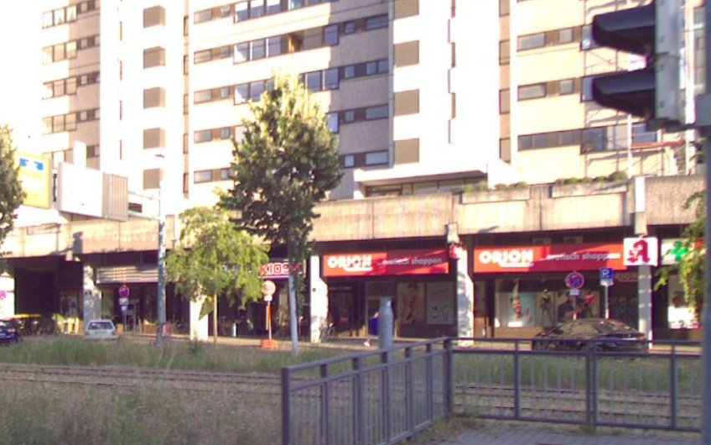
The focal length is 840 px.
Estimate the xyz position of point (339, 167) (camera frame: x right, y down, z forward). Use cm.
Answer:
(-43, -131, 2107)

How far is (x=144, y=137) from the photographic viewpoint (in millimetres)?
57217

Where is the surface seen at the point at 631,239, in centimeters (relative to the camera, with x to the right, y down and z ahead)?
(1034, 76, 3502)

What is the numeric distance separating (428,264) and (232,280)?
925 centimetres

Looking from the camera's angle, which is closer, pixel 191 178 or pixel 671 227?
pixel 671 227

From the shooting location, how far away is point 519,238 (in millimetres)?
44010

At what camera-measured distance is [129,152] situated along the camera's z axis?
57610 millimetres

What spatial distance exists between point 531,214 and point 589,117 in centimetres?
1445

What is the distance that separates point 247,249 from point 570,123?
21583mm

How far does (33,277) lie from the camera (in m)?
62.1

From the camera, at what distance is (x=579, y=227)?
36.1 metres

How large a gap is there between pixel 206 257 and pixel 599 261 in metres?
16.3

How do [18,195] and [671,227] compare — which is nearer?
[18,195]

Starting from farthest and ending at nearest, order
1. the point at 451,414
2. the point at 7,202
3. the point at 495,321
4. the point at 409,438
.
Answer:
the point at 495,321
the point at 7,202
the point at 451,414
the point at 409,438

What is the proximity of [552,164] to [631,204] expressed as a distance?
47.3 feet

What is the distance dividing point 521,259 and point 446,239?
337 cm

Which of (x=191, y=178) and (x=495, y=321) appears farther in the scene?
(x=191, y=178)

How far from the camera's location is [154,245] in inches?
1716

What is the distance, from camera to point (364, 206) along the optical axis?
39.4m

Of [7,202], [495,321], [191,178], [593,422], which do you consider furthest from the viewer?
[191,178]

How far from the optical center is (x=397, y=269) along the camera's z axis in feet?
132

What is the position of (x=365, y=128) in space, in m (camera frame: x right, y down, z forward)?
(0.40, -5.65, 53.87)

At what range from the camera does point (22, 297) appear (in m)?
60.8
